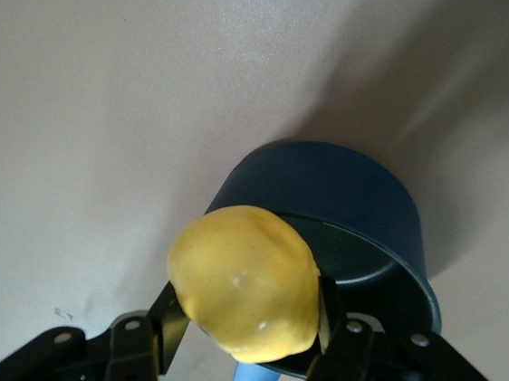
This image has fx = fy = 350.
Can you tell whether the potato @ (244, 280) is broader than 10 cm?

no

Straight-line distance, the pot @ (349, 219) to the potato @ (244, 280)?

8.1 cm

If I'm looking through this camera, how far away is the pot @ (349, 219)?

18.3 cm

